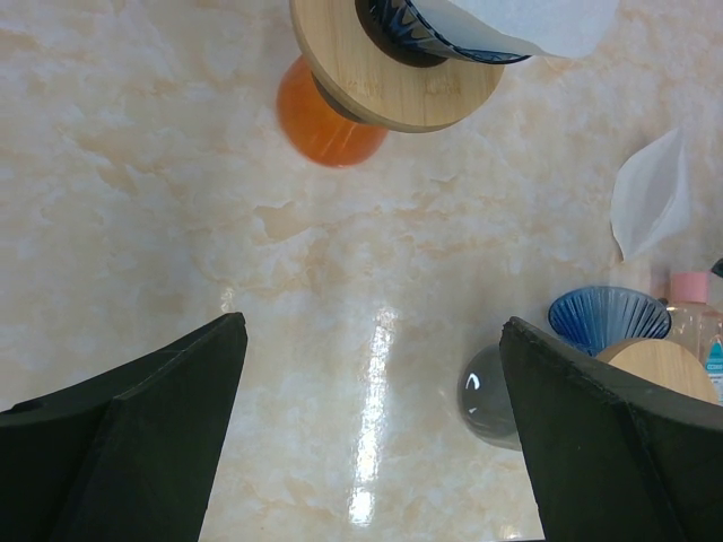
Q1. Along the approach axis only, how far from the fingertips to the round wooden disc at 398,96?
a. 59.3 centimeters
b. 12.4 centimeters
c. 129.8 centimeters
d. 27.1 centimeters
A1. b

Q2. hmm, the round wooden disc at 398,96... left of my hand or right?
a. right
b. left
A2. a

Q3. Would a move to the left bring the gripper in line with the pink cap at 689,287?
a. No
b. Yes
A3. a

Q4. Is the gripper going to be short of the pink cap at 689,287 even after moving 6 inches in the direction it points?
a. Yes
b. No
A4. a

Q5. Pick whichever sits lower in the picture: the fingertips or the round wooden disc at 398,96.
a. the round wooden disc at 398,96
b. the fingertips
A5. b

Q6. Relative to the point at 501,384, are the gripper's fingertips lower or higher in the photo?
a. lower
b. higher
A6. b

